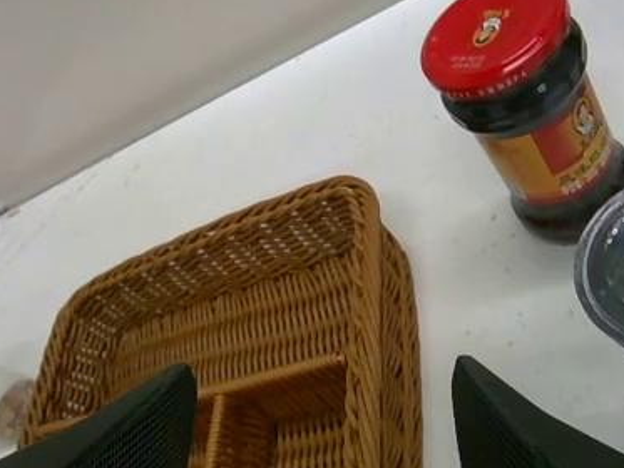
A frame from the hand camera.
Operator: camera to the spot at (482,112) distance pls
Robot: around 11.2 in
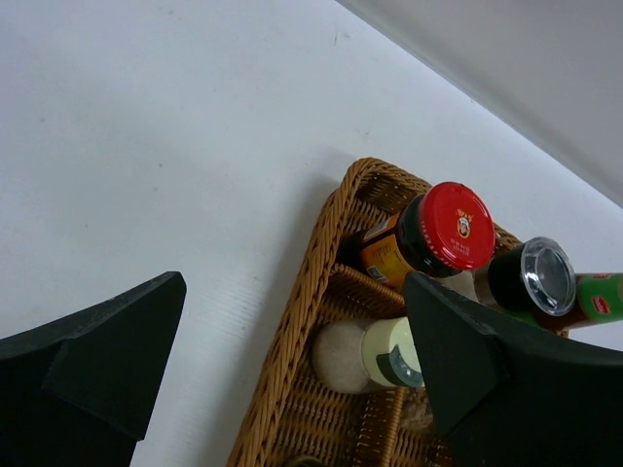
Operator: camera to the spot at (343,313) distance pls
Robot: around 14.2 in
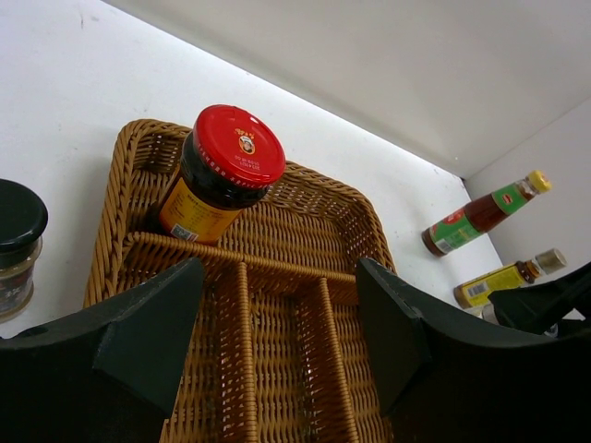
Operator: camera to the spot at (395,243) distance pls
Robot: around 21.5 in
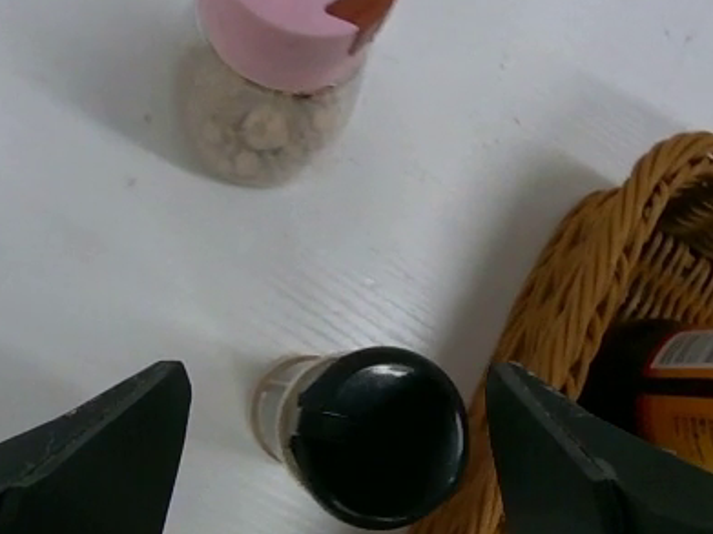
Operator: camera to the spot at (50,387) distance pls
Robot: around 9.3 in
